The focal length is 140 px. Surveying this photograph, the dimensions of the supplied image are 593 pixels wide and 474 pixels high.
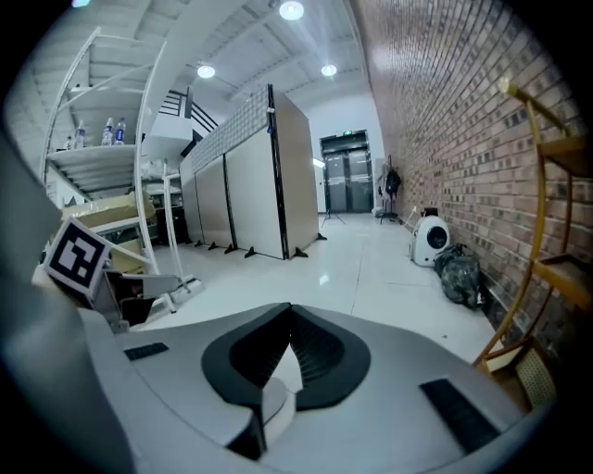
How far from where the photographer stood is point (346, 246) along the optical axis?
1.63 meters

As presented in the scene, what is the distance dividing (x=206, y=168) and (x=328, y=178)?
183.53 inches

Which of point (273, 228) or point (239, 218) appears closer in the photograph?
point (273, 228)

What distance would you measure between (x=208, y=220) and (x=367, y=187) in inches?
206.17

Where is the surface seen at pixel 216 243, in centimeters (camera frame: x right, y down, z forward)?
(-121.7, 15.8, 211.0)

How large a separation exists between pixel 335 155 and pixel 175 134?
17.181 ft

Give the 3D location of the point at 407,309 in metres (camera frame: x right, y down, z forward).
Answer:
(0.595, 0.388, 0.544)

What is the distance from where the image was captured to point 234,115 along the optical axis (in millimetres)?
1314

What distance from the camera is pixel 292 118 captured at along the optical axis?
131.1 cm

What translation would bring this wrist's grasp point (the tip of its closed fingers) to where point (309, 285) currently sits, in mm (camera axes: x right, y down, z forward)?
(127, 298, 810)

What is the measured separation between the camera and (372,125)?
3.92 metres

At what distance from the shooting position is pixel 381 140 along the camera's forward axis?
3954mm

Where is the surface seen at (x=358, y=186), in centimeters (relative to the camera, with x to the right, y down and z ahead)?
(256.7, -184.0, 492.0)

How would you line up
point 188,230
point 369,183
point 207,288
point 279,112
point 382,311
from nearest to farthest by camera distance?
point 382,311 < point 207,288 < point 279,112 < point 188,230 < point 369,183

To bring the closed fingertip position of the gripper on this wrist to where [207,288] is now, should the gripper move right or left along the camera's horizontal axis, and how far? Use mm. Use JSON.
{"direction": "left", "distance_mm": 641}

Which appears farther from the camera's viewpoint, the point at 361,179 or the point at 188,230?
the point at 361,179

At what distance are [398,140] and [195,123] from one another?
4995mm

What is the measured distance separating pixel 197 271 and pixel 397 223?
12.173 ft

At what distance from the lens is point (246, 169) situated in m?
1.41

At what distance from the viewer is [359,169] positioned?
15.448ft

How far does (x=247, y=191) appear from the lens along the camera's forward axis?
1.47 m

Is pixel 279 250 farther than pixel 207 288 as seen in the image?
Yes

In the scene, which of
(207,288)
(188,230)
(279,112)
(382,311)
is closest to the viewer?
(382,311)

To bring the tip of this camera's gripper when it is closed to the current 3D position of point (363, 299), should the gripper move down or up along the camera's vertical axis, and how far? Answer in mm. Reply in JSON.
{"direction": "down", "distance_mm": 319}

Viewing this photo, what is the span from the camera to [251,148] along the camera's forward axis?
1282mm

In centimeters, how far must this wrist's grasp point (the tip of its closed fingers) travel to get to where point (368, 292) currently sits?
86.0

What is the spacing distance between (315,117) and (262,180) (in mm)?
5708
